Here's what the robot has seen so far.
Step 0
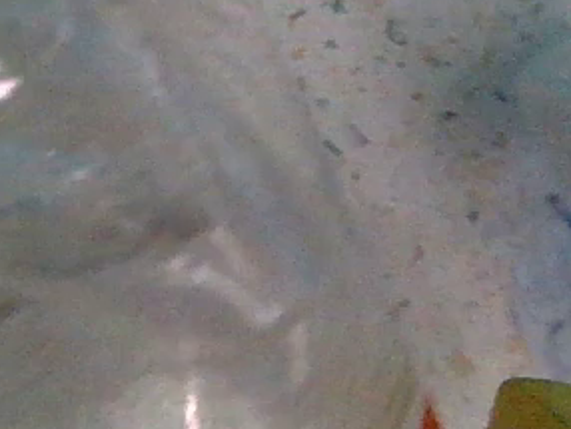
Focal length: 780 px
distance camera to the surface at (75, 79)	9.3 cm.
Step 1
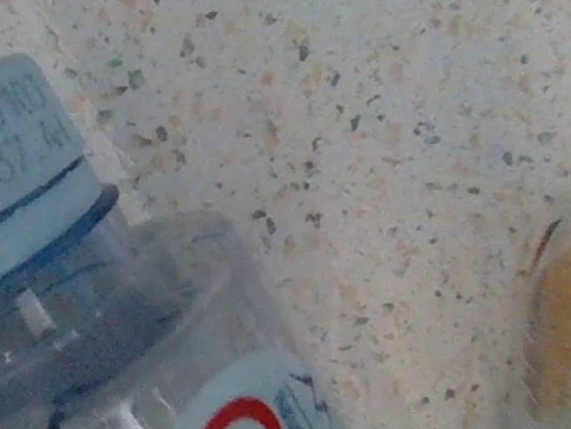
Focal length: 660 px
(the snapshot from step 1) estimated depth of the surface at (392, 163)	13.4 cm.
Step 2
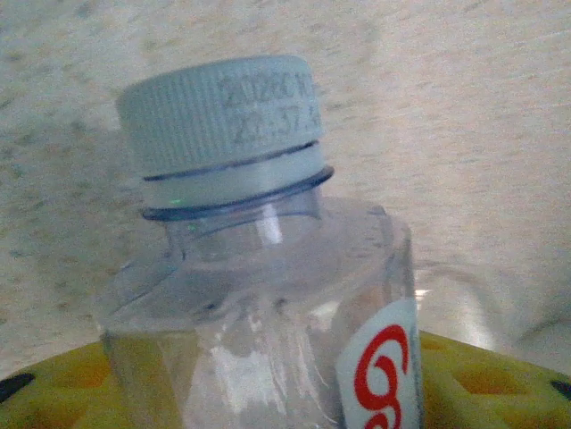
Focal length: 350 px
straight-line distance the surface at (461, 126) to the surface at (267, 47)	12.5 cm.
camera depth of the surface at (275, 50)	12.4 cm.
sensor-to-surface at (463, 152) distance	19.4 cm.
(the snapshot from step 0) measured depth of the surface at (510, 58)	12.0 cm.
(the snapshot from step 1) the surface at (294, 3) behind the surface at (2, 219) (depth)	5.8 cm.
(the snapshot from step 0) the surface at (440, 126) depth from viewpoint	11.8 cm.
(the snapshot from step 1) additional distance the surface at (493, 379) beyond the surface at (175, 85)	4.4 cm.
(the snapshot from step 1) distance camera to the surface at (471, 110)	14.3 cm.
